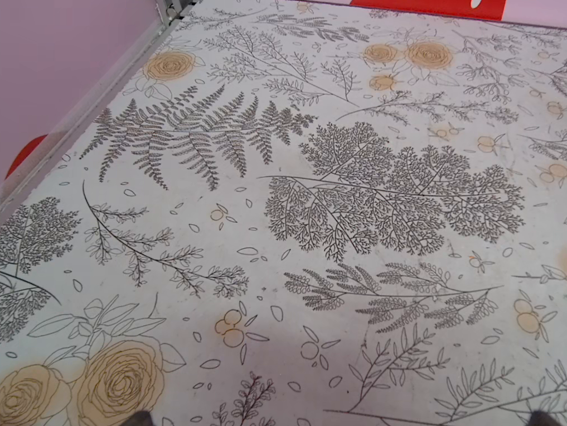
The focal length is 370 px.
Q1. Which of the surface at (226, 6) and the surface at (59, 310) is the camera farther from? Return JSON.
A1. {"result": "surface at (226, 6)"}

Q2. I'd like the distance from the camera to the surface at (63, 177). (in meters) Return JSON.
A2. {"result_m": 0.27}

Q3. How far off is the surface at (67, 319) from whoever took this picture (meters)? Return JSON.
A3. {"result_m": 0.21}

Q4. Compute the depth of the surface at (80, 137) in camera coordinates. (in meters) Return JSON.
A4. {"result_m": 0.29}

Q5. How far from the camera would you say the surface at (565, 85) is (meters)? Return JSON.
A5. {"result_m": 0.26}

Q6. Find the depth of the surface at (307, 253). (in meters) Return JSON.
A6. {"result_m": 0.21}

Q7. Report the point-to-point distance between the surface at (59, 310) and the surface at (307, 253). (in meters) Return JSON.
A7. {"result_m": 0.13}

